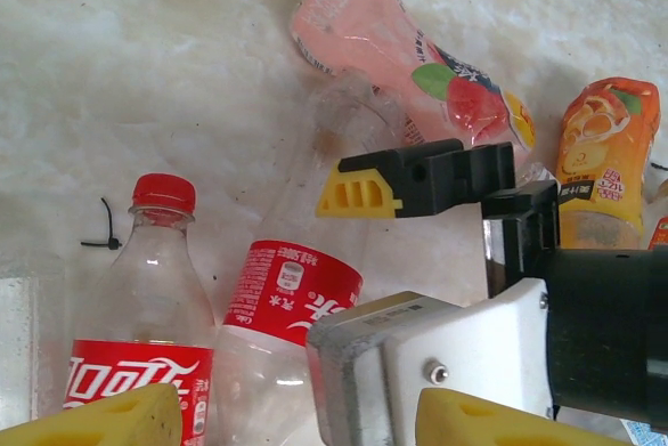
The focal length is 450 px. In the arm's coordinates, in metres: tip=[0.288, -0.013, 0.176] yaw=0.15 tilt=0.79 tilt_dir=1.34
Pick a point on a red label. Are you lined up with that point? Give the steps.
Red label: pixel (292, 285)
Where the gripper would land if it went straight down: (203, 385)
Error right in the picture ≈ 0.036 m
Error up in the picture ≈ 0.046 m
Picture right, in the arm's axes = (cos(yaw), sin(yaw)) = (cos(0.15), sin(0.15)) = (0.989, 0.149)
Picture up, in the arm's axes = (-sin(yaw), cos(yaw)) = (-0.149, 0.989)
Move = error right * picture right + error up * picture up = 0.036 * (0.989, 0.149) + 0.046 * (-0.149, 0.989) = (0.029, 0.051) m
Goal = tip + move = (0.288, -0.013) + (0.029, 0.051) = (0.317, 0.038) m
Distance to move = sqrt(0.029^2 + 0.051^2) = 0.059 m
Lined up (within 0.02 m)? 0.059 >= 0.02, so no
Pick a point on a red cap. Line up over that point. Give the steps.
Red cap: pixel (157, 189)
Where the gripper would land if it went straight down: (203, 385)
Error right in the picture ≈ -0.028 m
Error up in the picture ≈ 0.090 m
Picture right, in the arm's axes = (cos(yaw), sin(yaw)) = (cos(0.15), sin(0.15)) = (0.989, 0.149)
Picture up, in the arm's axes = (-sin(yaw), cos(yaw)) = (-0.149, 0.989)
Move = error right * picture right + error up * picture up = -0.028 * (0.989, 0.149) + 0.090 * (-0.149, 0.989) = (-0.041, 0.085) m
Goal = tip + move = (0.288, -0.013) + (-0.041, 0.085) = (0.247, 0.072) m
Distance to move = sqrt((-0.041)^2 + 0.085^2) = 0.094 m
Lined up before moving (within 0.02 m)? 0.094 >= 0.02, so no
